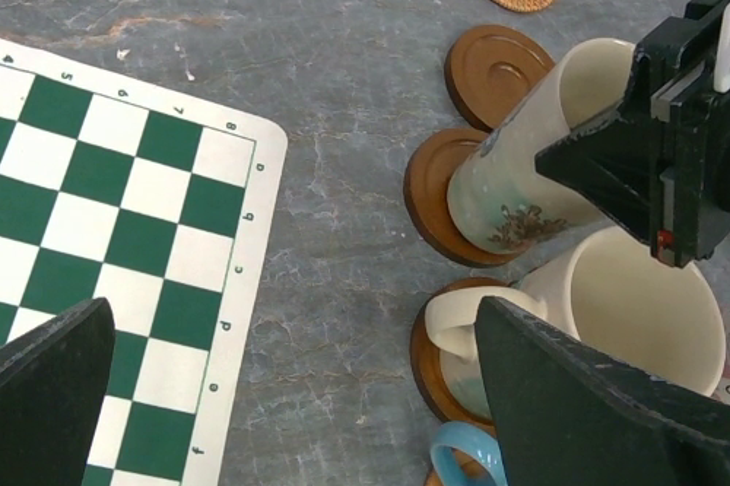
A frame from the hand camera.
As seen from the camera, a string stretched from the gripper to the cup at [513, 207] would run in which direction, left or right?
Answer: right
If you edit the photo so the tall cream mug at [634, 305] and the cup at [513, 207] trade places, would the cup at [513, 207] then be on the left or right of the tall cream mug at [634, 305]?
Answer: right
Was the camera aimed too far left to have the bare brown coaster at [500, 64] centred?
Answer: yes
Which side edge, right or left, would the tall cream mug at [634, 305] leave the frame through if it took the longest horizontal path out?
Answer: left
